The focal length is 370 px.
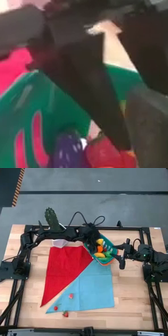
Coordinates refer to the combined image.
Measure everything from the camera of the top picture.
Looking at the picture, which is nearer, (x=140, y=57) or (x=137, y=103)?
(x=137, y=103)

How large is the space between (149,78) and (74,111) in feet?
0.30

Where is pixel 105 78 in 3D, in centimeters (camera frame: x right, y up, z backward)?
(1.2, 0.4, -23.2)

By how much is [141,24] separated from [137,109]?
172mm

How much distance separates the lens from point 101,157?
31.5 centimetres

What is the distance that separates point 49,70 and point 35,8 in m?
0.06

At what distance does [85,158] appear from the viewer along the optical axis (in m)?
0.32

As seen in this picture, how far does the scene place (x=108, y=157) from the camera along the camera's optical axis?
31.5 centimetres

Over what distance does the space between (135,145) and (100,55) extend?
0.13m

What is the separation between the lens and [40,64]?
246 millimetres

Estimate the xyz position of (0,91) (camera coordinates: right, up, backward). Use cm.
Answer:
(-9.4, -0.8, -40.7)

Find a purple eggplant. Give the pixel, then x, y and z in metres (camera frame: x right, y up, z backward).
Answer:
[68,159], at (-0.014, -0.061, -0.311)

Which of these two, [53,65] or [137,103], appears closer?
[137,103]

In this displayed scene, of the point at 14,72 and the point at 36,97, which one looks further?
the point at 14,72

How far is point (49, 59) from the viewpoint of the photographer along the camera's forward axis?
234mm

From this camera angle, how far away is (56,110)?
1.088 feet

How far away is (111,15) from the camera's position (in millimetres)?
254

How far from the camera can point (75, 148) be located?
32.1 centimetres
